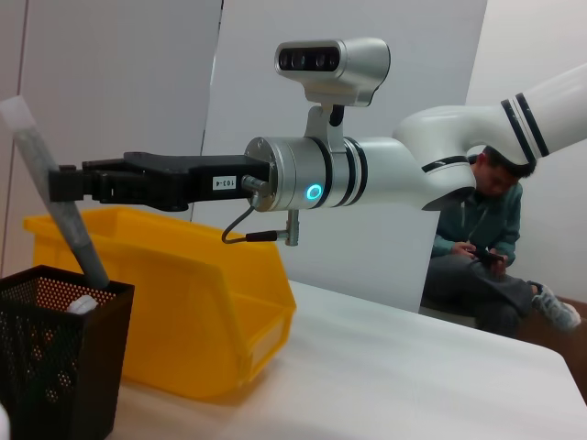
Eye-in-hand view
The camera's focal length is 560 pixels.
- What distance separates the spot at (x=46, y=97) from the camera in cm? Digits only.
= 59.1
- What distance separates the spot at (x=294, y=270) from the camera in cm? Digits only.
= 94.5
- What distance separates the spot at (x=294, y=17) from the camera in cm? Digits only.
= 88.6
- What distance separates the spot at (x=380, y=272) from the camera in cm? Digits only.
= 91.0
- What distance separates the spot at (x=439, y=363) from the camera in cm? Digits only.
= 65.9
- What distance separates the spot at (x=87, y=262) from the camera in cm? Digits only.
= 37.5
- For this image, is the spot at (x=552, y=407) less than 20 cm away from the camera? True or false?
= False.
- Can you estimate how far the spot at (x=294, y=270) is from the spot at (x=439, y=363) in cm? Digits only.
= 34.1
